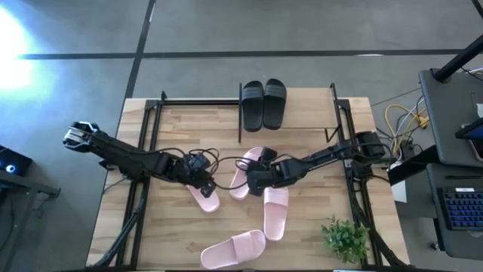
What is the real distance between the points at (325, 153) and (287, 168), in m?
0.13
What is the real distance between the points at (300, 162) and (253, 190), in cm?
23.7
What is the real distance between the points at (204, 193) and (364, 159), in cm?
50.1
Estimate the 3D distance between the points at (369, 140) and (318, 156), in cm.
14.5
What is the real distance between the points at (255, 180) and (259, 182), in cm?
1.7
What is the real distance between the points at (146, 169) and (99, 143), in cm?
14.6
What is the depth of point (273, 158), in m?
0.92
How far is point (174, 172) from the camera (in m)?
0.73
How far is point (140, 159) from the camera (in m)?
0.70
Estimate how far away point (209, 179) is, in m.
0.82
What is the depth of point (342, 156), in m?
0.67
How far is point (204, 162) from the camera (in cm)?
81.1
